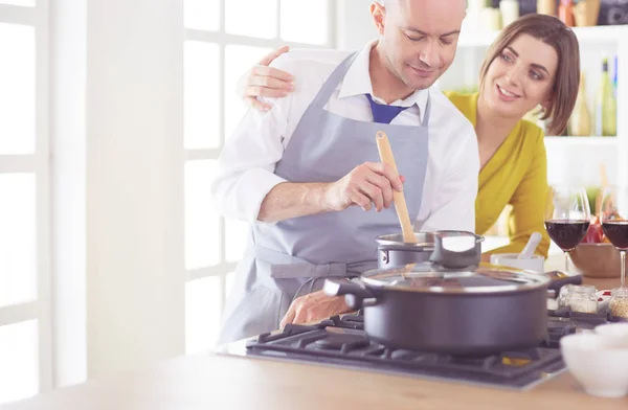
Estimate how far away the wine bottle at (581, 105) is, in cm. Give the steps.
Edges: (582, 71), (581, 136)
Physical size: about 31.3 cm
Apparent size = sqrt((582 - 581)^2 + (136 - 71)^2) = 65 px
Focal length: about 940 px
Depth = focal length * physical size / apparent size = 940 * 31.3 / 65 = 452.6 cm
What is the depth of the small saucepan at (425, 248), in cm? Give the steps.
Edges: (377, 250), (481, 247)
Physical size: about 19.6 cm
Apparent size = sqrt((481 - 377)^2 + (250 - 247)^2) = 104 px
Depth = focal length * physical size / apparent size = 940 * 19.6 / 104 = 177.2 cm
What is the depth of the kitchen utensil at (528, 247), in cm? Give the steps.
Edges: (539, 232), (523, 259)
Physical size: about 7.3 cm
Apparent size = sqrt((539 - 523)^2 + (259 - 232)^2) = 31 px
Depth = focal length * physical size / apparent size = 940 * 7.3 / 31 = 221.4 cm
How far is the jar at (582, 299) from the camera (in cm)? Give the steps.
Edges: (565, 301), (597, 301)
Physical size: about 6.2 cm
Apparent size = 597 - 565 = 32 px
Depth = focal length * physical size / apparent size = 940 * 6.2 / 32 = 182.1 cm
